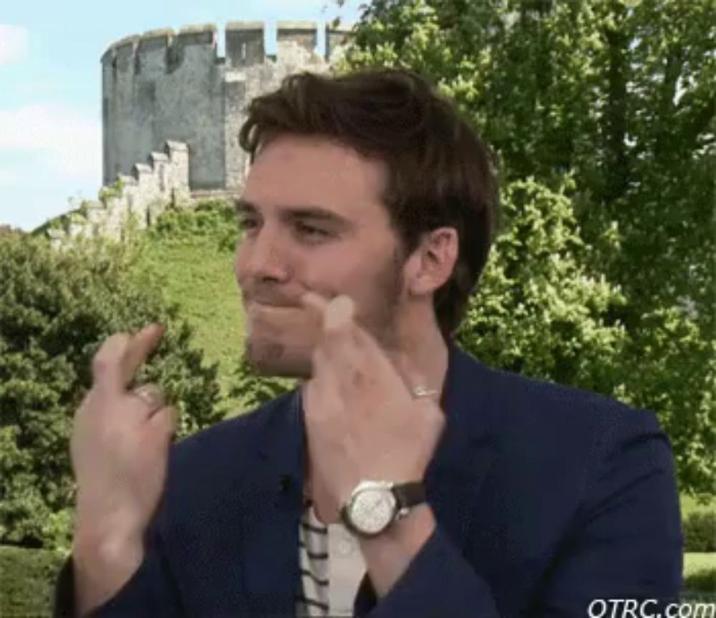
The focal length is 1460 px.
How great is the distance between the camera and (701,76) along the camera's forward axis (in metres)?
19.6

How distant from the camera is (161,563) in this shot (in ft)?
9.27

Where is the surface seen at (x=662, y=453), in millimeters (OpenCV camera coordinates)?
(591, 280, 2820)

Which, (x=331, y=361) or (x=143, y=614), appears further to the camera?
(x=143, y=614)

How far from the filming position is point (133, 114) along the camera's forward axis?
63.8m

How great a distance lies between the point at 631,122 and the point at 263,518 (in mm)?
18190

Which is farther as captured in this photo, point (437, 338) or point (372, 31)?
point (372, 31)

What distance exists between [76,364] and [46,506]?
2.60 meters

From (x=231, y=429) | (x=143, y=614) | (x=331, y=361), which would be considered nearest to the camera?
(x=331, y=361)

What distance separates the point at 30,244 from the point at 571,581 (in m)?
26.8

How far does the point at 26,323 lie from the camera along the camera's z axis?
25828 millimetres

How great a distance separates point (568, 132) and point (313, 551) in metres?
18.1

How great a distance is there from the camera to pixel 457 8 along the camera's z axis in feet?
68.8

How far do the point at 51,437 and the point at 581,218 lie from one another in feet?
32.4

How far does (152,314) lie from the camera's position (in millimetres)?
26812

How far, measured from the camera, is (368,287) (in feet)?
8.00

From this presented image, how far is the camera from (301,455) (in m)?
2.66

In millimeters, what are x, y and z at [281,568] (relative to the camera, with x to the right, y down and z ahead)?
(-136, 461, 2590)

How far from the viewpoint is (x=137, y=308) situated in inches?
1050

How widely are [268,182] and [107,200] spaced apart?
1755 inches

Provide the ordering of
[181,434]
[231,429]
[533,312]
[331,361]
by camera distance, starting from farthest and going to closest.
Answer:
[181,434]
[533,312]
[231,429]
[331,361]

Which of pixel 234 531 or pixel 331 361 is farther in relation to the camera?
pixel 234 531

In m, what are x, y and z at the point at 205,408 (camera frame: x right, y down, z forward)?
(-2.70, 1.76, 25.70)
